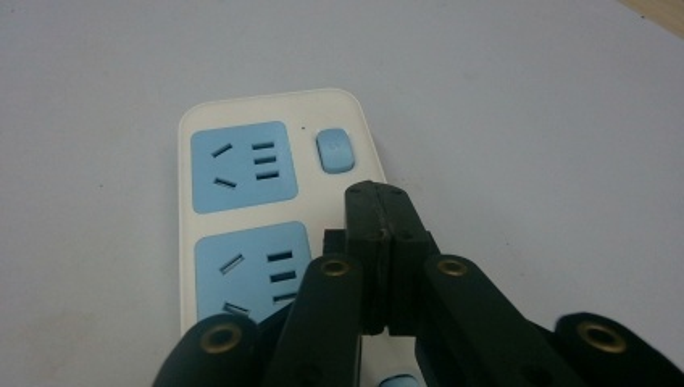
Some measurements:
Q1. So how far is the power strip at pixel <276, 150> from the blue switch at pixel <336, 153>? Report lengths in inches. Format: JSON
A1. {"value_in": 0.8}

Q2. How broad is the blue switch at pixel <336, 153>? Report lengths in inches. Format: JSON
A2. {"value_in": 0.4}

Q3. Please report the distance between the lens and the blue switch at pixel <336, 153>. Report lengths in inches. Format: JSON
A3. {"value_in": 4.9}

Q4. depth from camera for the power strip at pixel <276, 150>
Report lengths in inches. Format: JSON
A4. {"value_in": 4.9}

